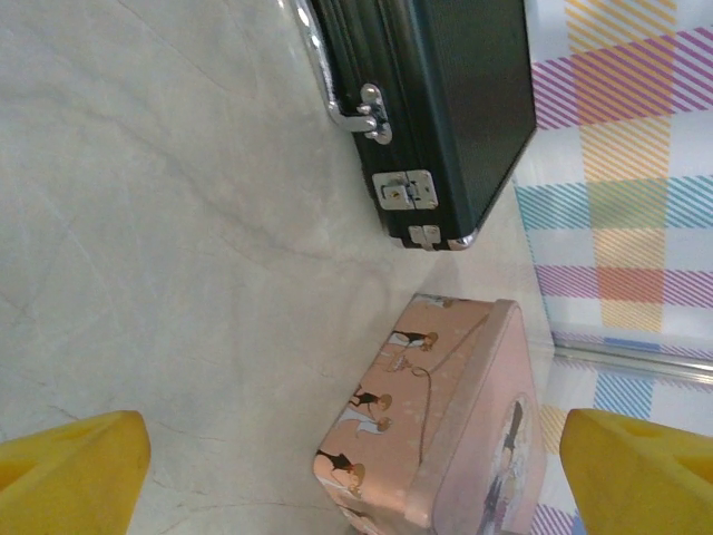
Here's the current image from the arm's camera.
<question>distance between the black case at pixel (446,100) and the spot at (487,498)? Answer in centimeters. Spell it out.</question>
<answer>Twenty-seven centimetres</answer>
<question>what depth is the black case at pixel (446,100) at
Answer in centimeters. Spell it out.</question>
<answer>Twenty-five centimetres</answer>
<question>What is the direct line distance between the spot at (220,279) and the spot at (193,261)? Answer in centimeters. Spell it out.</question>
<answer>Two centimetres</answer>
<question>What's the camera depth reading for the spot at (220,279)? Answer in centimeters. Spell it out.</question>
<answer>Twenty-two centimetres</answer>
<question>Tell me the distance between the camera and the spot at (394,498). Answer in centimeters. Spell it out.</question>
<answer>Twenty-five centimetres</answer>
